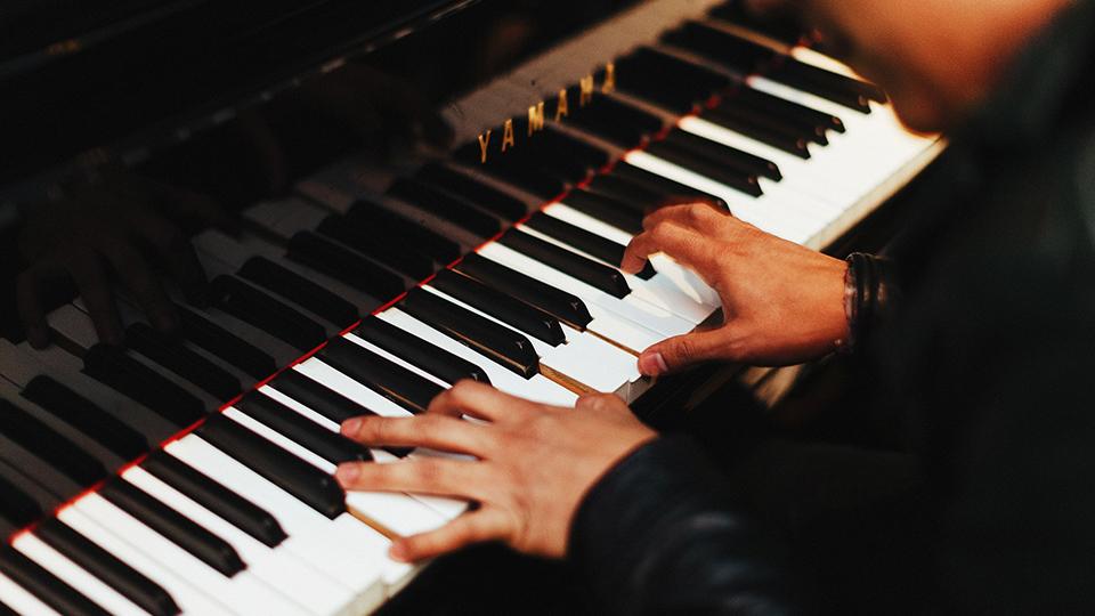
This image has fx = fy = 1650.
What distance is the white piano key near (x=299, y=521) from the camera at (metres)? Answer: Roughly 0.834 metres.
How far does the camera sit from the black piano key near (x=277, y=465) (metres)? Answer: 0.853 metres or so.
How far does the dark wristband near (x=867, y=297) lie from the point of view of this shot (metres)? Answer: Approximately 0.972 metres.
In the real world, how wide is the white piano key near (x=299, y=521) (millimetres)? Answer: Just about 25 millimetres.
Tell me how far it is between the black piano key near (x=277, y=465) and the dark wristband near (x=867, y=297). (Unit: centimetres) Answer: I get 36.0 centimetres.
